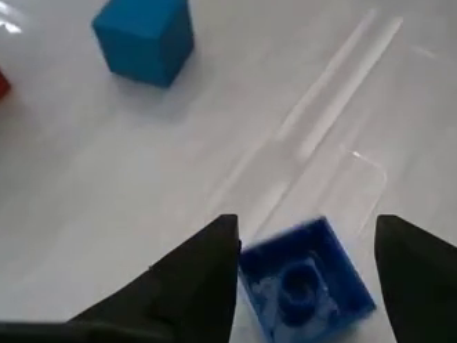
To bring the blue cube at x=141, y=32 to the small blue block at x=303, y=289, is the motion to the right or to the left in the image? Right
To head to the small blue block at x=303, y=289, should the blue cube at x=141, y=32 move down or up in the image? Down
Does pushing the gripper 20 cm ahead make its fingertips overshoot the blue cube at x=141, y=32? Yes or no? Yes
If the gripper travels 1.6 cm the way it's pointing, do its fingertips stop short of the point level with the small blue block at x=303, y=289? Yes or no? Yes
